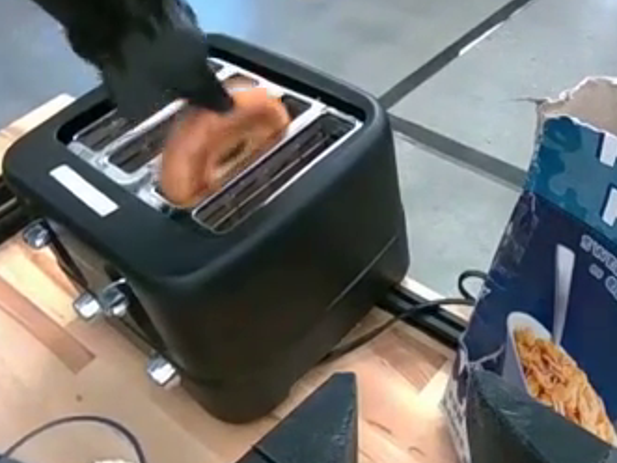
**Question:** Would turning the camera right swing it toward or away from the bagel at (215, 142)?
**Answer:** away from

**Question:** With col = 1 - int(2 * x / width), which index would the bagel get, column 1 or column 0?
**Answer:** column 1

